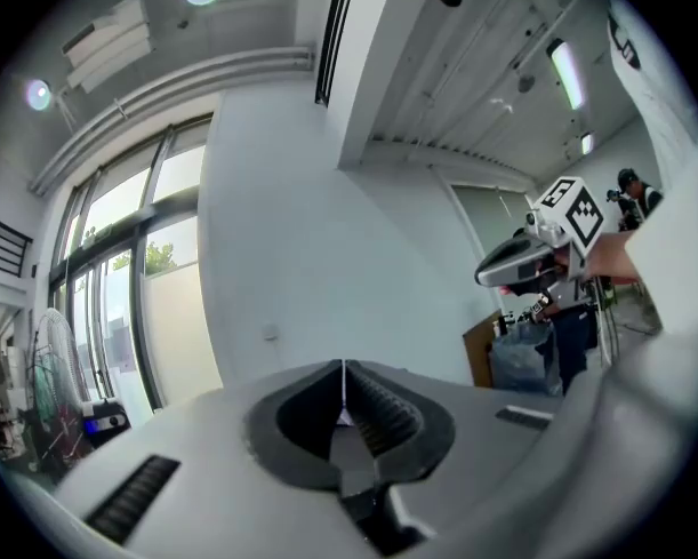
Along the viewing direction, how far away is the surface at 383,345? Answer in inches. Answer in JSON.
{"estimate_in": 42.2}
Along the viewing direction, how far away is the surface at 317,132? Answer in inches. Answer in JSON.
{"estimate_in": 54.0}
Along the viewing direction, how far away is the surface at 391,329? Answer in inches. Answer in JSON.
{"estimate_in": 43.6}
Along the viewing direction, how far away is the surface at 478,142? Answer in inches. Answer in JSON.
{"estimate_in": 63.4}
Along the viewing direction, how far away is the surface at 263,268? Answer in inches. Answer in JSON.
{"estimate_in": 39.2}
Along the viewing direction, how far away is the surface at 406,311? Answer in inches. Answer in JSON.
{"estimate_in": 45.8}
